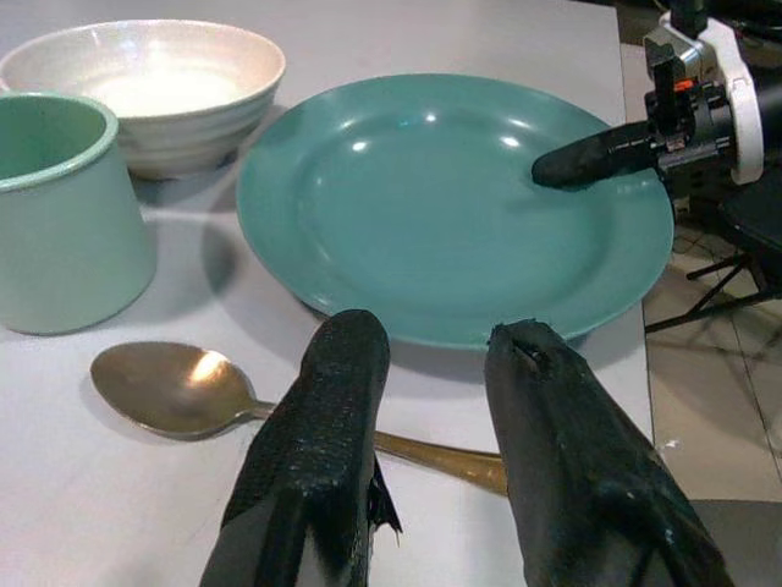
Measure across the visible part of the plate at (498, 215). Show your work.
Actual span ≈ 22.8 cm
Opposite edges: (237, 192), (672, 231)
Apparent span = √((672 − 237)² + (231 − 192)²) = 437 px
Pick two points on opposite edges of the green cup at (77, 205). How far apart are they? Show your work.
Actual span ≈ 10.6 cm
Opposite edges: (77, 98), (77, 328)
Apparent span = 328 − 98 = 230 px
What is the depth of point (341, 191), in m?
0.309
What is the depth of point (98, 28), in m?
0.334
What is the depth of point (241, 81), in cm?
34.9
